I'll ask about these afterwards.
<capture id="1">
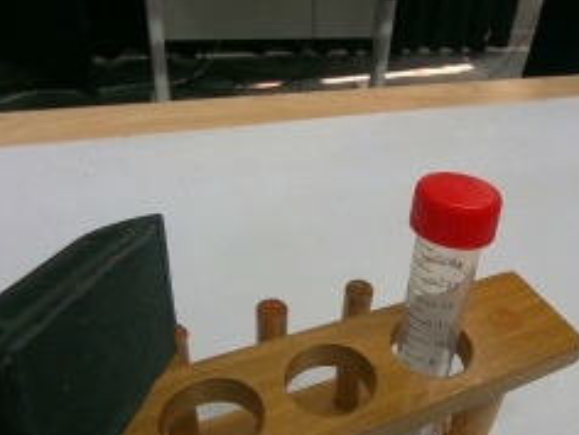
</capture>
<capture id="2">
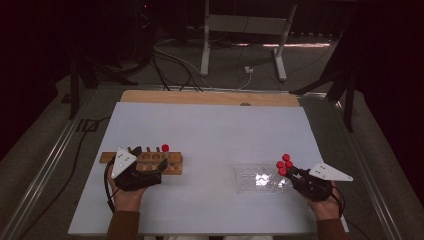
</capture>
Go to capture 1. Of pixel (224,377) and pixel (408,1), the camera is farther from pixel (408,1).
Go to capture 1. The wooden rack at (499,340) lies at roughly 14.4 cm from the camera.
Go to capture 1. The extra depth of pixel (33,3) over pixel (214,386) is 144.3 cm.
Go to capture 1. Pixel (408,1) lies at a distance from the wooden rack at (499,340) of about 237.0 cm.
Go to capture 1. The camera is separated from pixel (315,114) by 49.8 cm.
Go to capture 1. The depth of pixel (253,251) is 30.6 cm.
